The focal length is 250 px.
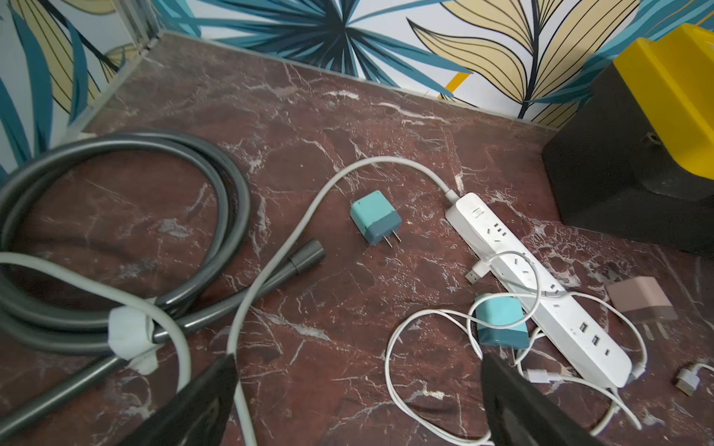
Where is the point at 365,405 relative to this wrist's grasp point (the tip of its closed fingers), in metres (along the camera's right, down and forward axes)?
(0.008, 0.098, 0.121)

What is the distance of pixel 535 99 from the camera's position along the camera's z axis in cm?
45.0

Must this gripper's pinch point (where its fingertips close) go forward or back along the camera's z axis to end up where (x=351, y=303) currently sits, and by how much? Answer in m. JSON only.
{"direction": "forward", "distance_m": 0.157}

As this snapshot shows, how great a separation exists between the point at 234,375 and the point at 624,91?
1.455ft

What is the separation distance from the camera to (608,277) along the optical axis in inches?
12.83

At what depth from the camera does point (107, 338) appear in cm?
18.1

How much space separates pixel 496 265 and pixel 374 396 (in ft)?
0.61

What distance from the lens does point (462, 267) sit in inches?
11.57

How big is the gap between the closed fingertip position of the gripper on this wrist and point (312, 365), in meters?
0.15

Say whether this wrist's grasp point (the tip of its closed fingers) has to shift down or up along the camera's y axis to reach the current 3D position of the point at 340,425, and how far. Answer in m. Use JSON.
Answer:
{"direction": "down", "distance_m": 0.107}

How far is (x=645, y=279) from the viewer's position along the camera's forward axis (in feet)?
0.93

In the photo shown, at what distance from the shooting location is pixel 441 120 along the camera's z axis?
1.332 ft

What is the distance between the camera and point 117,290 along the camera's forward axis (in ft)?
0.60

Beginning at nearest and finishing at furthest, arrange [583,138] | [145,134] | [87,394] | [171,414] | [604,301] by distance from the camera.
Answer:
[171,414] → [87,394] → [145,134] → [604,301] → [583,138]

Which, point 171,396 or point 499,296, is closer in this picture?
point 171,396

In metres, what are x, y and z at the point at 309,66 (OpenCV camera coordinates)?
(-0.080, -0.251, 0.430)

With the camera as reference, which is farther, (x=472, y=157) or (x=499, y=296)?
(x=472, y=157)

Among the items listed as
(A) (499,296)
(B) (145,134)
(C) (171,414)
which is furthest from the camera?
(B) (145,134)

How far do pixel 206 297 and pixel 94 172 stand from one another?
0.18 metres

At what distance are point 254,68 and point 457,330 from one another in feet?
1.42

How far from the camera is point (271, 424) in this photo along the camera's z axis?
0.20 meters

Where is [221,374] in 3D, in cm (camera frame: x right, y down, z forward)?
(-4.6, 4.9, 8.5)

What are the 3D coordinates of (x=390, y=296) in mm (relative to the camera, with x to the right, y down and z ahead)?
(36, 73, 263)

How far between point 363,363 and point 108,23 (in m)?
0.56

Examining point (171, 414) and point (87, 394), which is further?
point (87, 394)

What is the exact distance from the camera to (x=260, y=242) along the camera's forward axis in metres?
0.26

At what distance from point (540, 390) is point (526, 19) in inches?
17.63
